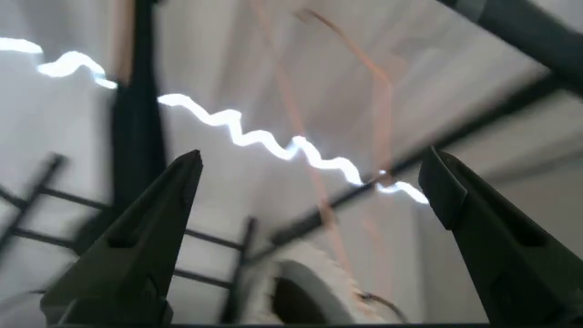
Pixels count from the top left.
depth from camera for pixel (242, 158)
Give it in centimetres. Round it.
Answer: 129 cm
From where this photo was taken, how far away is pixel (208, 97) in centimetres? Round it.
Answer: 123 cm
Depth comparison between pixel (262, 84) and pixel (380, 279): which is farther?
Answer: pixel (380, 279)
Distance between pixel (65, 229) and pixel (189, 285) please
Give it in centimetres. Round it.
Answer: 45 cm
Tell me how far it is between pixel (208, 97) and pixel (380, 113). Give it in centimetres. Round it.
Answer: 69 cm
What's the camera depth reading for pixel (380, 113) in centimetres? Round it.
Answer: 112 cm
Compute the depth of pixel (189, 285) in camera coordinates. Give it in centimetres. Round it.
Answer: 104 cm
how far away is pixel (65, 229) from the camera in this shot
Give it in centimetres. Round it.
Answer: 98 cm
